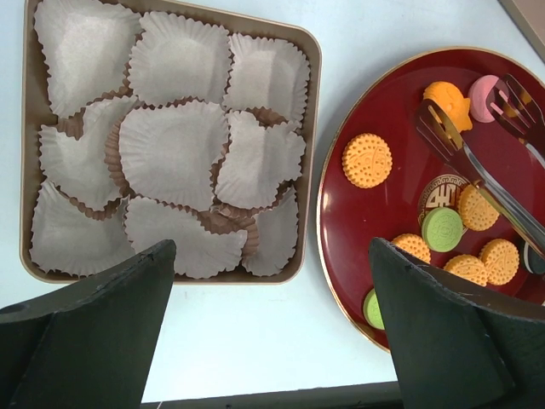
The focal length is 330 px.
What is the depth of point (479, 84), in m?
0.32
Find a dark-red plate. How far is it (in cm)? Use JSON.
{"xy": [354, 215], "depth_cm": 31.0}
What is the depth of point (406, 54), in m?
0.31
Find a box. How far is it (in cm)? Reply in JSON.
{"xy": [37, 114], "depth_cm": 21.0}
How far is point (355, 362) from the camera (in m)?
0.33
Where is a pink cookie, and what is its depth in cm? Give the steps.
Pixel: (481, 87)
Edge pixels: (479, 121), (484, 76)
Apparent span = sqrt((484 - 479)^2 + (121 - 76)^2) = 45 px
Physical span ≈ 4.3 cm
Distance from the camera = focal length * physical span / apparent span = 330 * 4.3 / 45 = 31.5 cm
